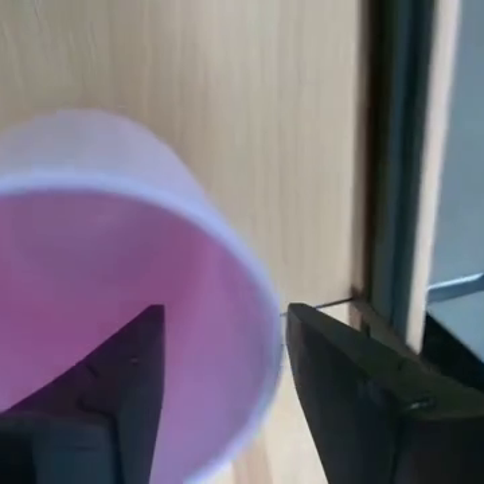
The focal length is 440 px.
Euclidean distance to the pink plastic mug at pixel [77, 234] from fingertips (inches) = 3
